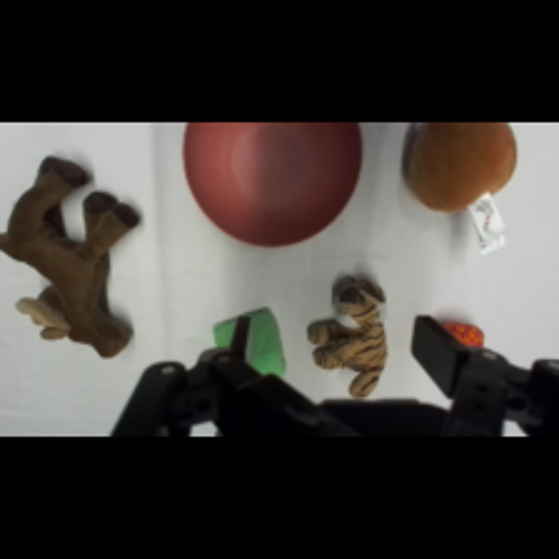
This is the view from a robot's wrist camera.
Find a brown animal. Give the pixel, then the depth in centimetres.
column 68, row 255, 33.6 cm

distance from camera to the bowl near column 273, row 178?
Roughly 35.3 cm

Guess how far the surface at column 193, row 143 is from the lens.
Roughly 30.3 cm

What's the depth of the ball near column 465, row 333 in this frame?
Roughly 37.0 cm

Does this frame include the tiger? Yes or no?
Yes

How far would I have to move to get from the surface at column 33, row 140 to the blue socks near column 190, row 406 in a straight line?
Can't see any blue socks

